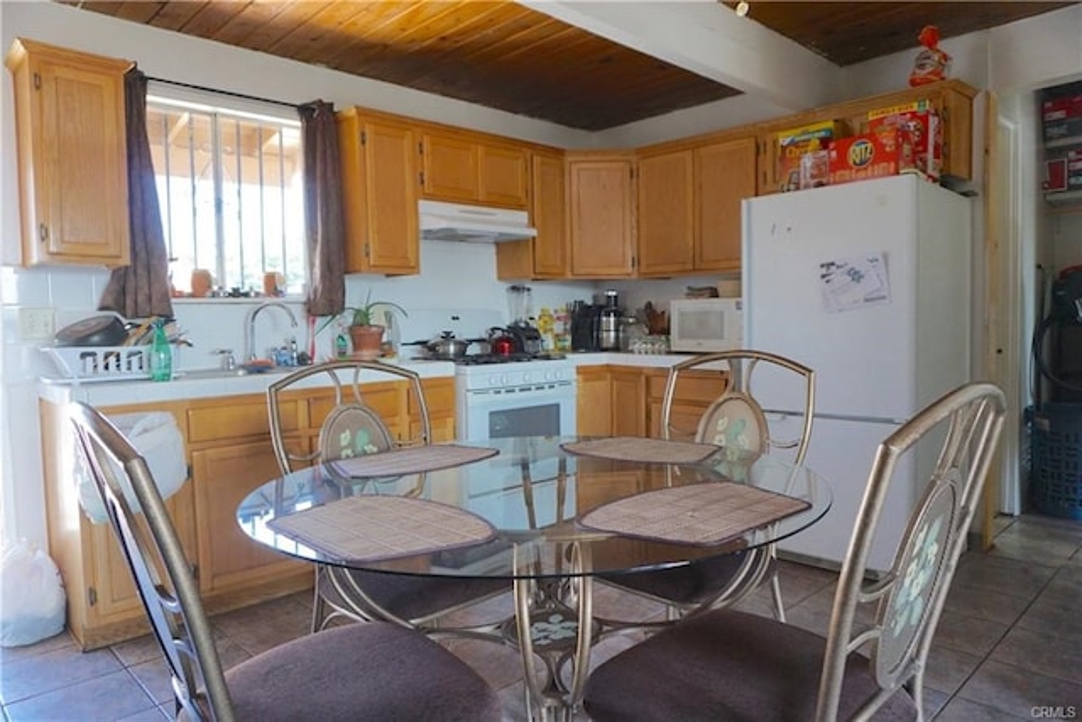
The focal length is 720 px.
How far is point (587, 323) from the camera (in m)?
4.664
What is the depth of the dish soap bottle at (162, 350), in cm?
276.0
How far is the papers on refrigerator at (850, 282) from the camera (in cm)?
298.6
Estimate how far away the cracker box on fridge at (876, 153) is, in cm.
307.8
